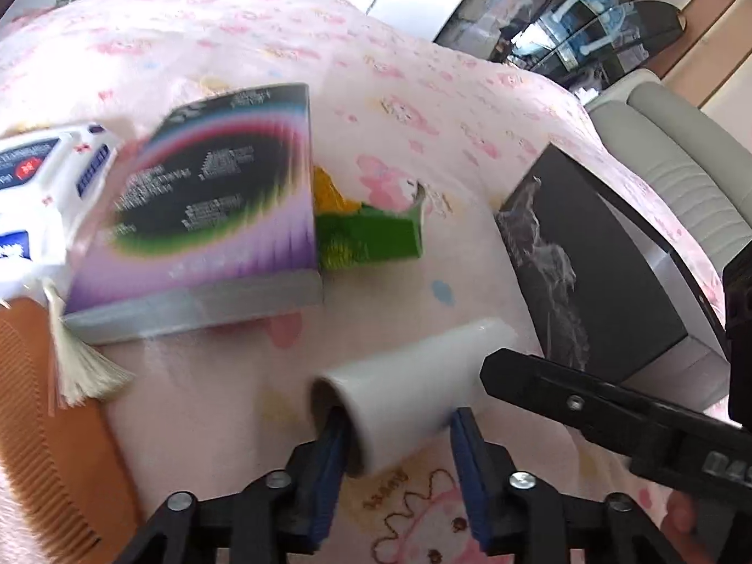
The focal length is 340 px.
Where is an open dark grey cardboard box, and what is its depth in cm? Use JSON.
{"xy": [592, 263], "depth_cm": 21.5}
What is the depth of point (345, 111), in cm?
32.2
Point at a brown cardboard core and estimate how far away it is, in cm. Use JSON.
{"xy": [400, 395], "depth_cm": 11.9}
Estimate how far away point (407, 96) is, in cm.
46.1
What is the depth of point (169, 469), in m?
0.089
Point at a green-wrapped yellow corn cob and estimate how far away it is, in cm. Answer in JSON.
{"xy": [361, 226], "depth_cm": 16.3}
